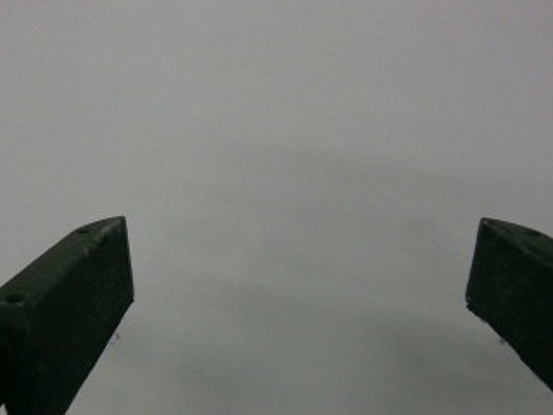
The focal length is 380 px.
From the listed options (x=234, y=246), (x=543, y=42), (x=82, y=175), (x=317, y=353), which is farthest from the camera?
(x=543, y=42)

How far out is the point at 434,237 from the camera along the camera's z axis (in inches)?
5.48

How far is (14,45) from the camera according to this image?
22.2cm

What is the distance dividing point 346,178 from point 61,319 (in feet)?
0.389

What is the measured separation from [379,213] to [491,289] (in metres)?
0.064

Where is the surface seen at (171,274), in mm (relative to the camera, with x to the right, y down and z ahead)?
(-37, 24, 132)

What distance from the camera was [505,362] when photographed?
0.114 meters

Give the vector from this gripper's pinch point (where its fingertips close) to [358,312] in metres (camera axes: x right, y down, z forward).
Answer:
(0.021, 0.028, 0.011)

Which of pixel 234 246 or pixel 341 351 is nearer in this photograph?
pixel 341 351

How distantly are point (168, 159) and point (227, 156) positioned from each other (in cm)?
2.6

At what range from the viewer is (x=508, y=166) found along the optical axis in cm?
15.8

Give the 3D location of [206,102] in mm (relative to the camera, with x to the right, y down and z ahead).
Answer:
(-35, -52, 187)

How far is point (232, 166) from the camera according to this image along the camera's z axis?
0.161 meters

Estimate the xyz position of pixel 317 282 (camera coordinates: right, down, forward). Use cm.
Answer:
(1.4, 2.6, 12.9)

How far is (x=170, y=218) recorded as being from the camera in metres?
0.146

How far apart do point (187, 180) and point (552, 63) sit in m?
0.198

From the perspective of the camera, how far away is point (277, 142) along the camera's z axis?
0.554 feet

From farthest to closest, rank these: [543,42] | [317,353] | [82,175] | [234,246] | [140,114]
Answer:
[543,42] → [140,114] → [82,175] → [234,246] → [317,353]

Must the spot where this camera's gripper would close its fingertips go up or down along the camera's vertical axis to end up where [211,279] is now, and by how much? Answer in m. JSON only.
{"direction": "down", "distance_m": 0.019}

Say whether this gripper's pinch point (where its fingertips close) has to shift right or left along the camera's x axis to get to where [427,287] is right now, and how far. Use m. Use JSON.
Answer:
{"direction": "right", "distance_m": 0.045}

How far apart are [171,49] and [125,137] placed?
0.073 meters

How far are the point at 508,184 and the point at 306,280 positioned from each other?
0.093 m

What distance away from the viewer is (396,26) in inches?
8.81

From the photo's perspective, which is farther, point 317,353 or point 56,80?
point 56,80

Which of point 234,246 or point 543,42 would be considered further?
point 543,42

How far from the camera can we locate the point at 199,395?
0.357 ft

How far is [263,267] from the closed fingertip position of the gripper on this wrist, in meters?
0.027
